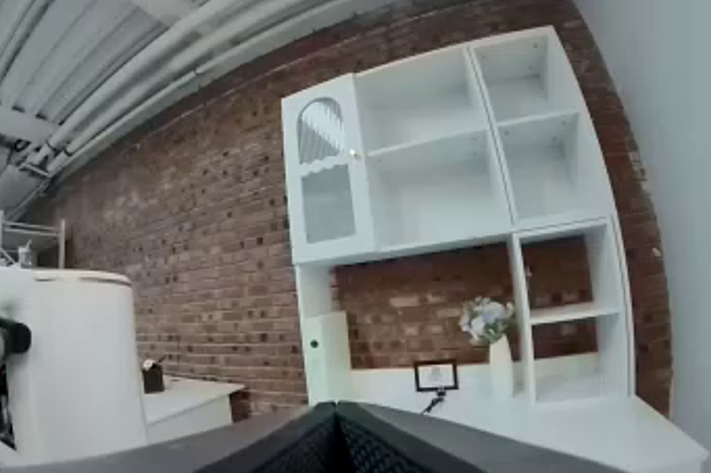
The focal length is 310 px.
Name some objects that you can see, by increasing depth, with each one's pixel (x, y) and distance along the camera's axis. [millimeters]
- white cabinet hutch: [493, 138], 850 mm
- white flower vase: [499, 353], 897 mm
- small black picture frame: [430, 376], 1079 mm
- white desk: [184, 407], 1210 mm

